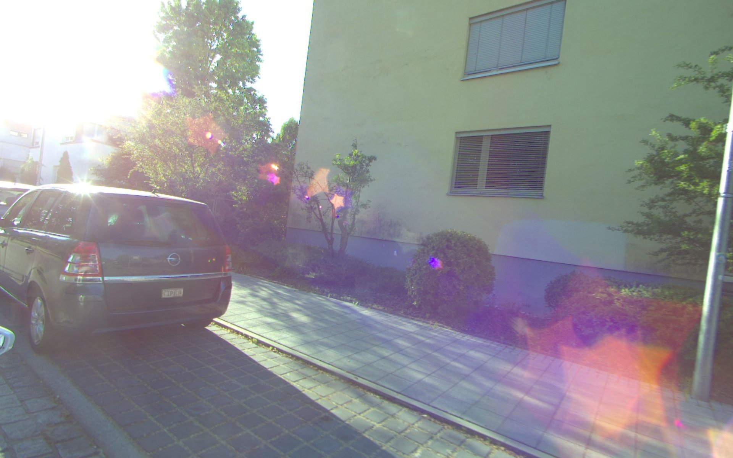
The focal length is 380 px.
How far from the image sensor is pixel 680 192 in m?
5.33

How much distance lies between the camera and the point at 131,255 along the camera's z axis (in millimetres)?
3461

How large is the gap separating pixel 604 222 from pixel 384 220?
5202 mm

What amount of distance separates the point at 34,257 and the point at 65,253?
0.86m

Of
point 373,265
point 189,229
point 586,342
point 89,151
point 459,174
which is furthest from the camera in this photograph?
point 89,151

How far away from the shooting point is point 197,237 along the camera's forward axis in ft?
13.2

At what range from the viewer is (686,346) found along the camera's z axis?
4.42 m

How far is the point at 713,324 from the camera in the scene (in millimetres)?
4000

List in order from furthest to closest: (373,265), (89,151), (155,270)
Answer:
(89,151) > (373,265) > (155,270)

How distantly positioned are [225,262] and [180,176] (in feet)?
29.2

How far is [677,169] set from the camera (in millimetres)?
4682

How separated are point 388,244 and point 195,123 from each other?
21.1ft

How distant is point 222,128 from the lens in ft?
37.6

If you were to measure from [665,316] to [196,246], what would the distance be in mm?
5557

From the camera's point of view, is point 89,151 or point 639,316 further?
point 89,151

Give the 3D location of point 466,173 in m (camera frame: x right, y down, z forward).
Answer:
(2.38, -1.54, 9.14)

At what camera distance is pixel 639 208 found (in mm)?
6939

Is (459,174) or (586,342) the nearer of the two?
(586,342)

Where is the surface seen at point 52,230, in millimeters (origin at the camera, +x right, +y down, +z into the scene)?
(-3030, -81, 3621)

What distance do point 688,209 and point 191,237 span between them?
7.84 m

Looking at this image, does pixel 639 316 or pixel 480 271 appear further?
pixel 480 271

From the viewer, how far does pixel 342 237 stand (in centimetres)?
968

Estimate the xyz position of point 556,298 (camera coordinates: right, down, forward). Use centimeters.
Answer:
(321, 97, 644)
